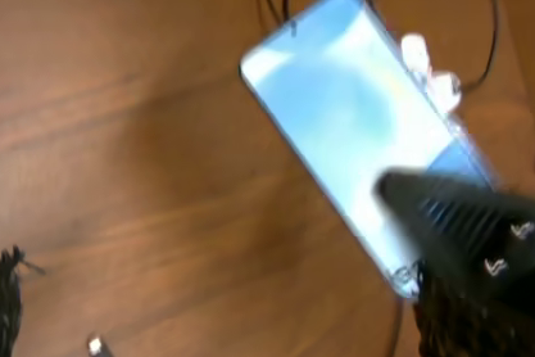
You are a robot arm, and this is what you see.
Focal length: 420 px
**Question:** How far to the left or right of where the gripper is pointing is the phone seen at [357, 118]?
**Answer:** Roughly 2.8 inches to the right for the phone seen at [357, 118].

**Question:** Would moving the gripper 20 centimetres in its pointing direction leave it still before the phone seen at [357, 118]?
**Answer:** no

